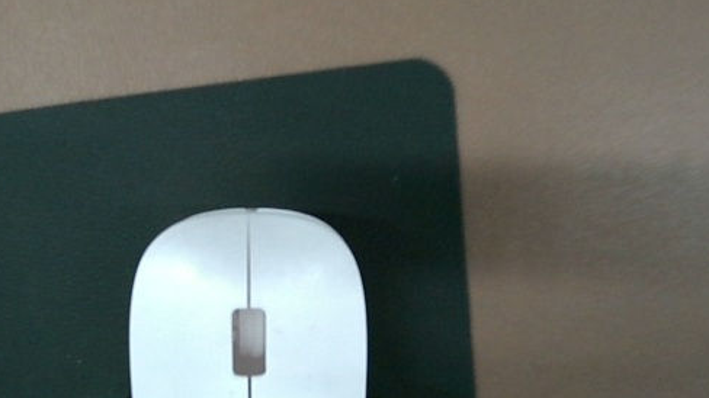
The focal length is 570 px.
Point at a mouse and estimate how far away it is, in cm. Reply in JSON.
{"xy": [250, 343], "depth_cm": 13.7}
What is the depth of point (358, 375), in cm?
14.0
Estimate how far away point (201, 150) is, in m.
0.17
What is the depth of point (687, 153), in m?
0.16
